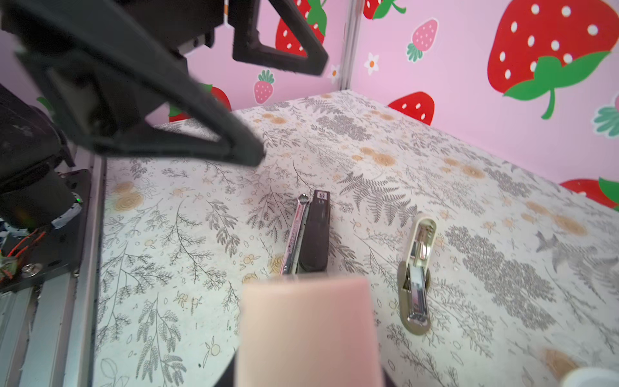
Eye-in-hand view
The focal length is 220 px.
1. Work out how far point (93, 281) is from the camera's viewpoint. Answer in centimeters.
23.7 cm.
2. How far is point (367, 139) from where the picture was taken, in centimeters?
50.9 cm.
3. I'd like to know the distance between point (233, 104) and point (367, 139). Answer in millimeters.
409 mm.
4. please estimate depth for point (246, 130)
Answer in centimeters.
8.5 cm.
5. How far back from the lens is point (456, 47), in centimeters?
51.9 cm.
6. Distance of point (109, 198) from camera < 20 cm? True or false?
False.
